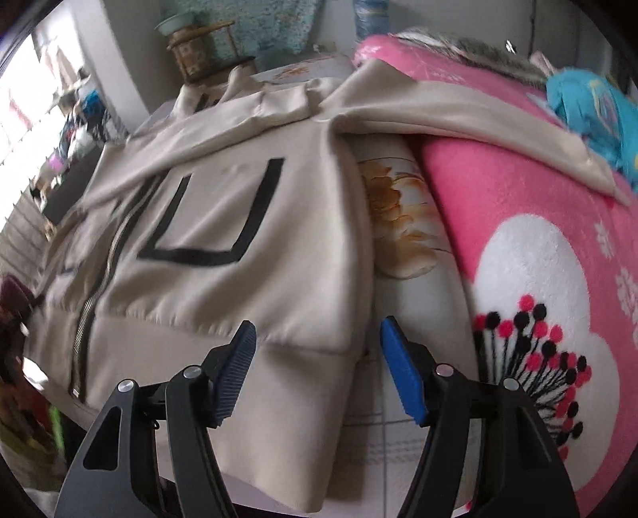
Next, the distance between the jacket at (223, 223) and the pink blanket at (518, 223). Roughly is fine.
That's roughly 22 cm.

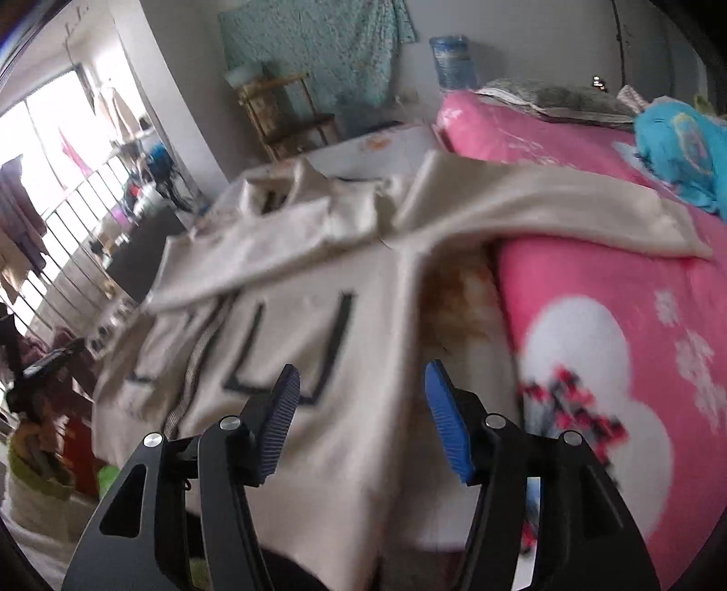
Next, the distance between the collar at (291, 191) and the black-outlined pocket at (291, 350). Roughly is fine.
That's roughly 31 cm.

